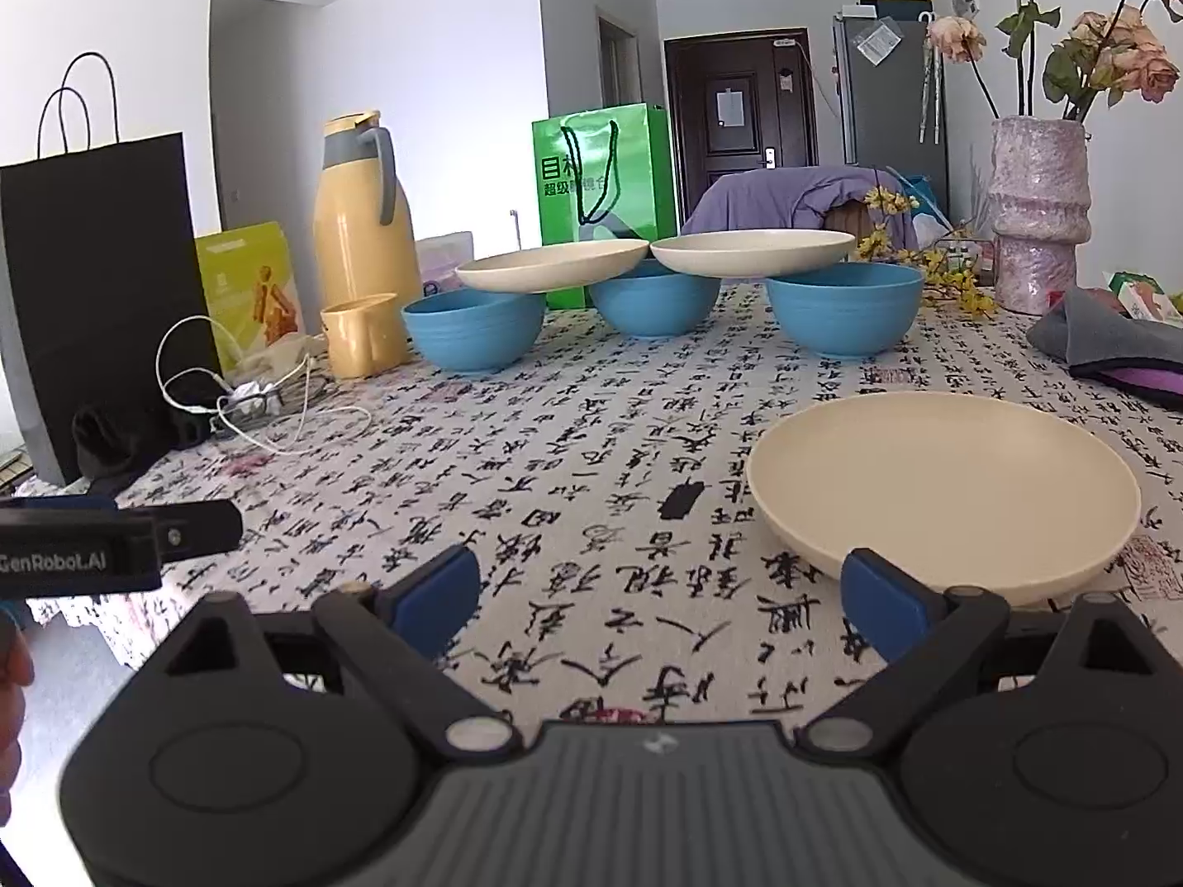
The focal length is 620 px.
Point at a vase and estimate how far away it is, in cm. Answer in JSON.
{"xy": [1039, 158], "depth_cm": 55.6}
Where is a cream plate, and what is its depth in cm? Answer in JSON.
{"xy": [727, 254], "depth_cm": 48.2}
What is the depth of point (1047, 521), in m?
0.247
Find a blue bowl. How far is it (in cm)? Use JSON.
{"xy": [842, 310], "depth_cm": 46.4}
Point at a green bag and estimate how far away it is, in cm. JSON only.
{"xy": [603, 165], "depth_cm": 74.7}
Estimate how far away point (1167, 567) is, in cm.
20.0
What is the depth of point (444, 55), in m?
2.733
